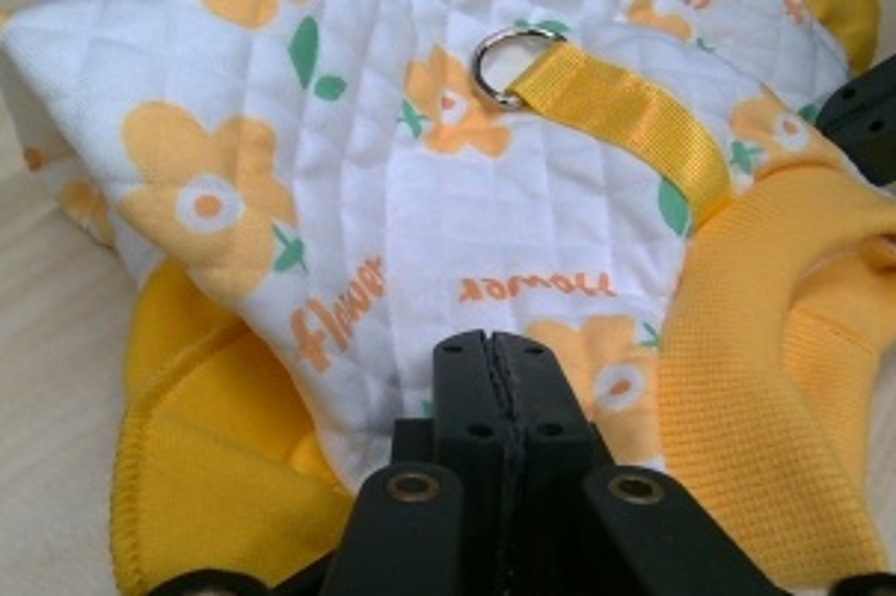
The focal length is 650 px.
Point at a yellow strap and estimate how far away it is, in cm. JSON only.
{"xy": [580, 90], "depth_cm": 14.0}
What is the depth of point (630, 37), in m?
0.152
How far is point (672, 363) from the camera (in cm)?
10.0
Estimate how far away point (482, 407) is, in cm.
8.3
